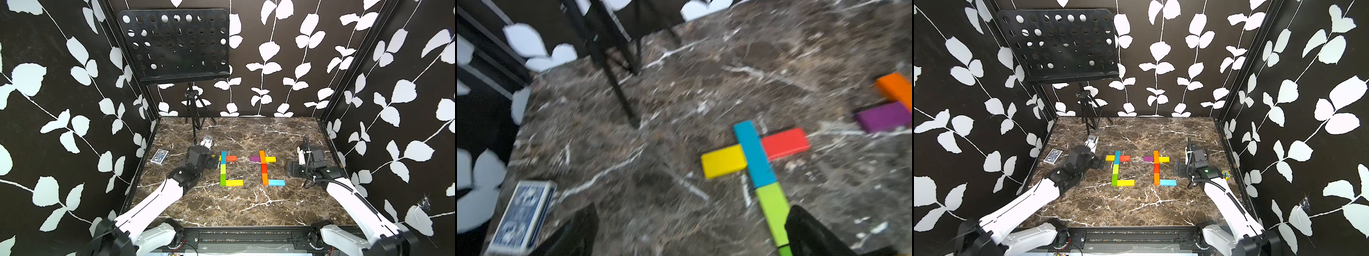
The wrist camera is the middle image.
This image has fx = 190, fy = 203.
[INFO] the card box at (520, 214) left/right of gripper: Left
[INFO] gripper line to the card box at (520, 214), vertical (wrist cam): Down by 18.8 centimeters
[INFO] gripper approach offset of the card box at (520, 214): 13.2 centimeters
